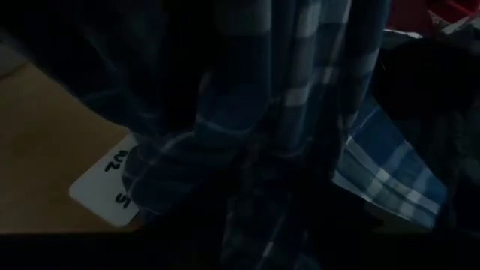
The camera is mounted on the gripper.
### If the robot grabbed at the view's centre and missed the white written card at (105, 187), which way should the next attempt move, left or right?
left

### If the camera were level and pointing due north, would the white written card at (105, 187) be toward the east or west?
west

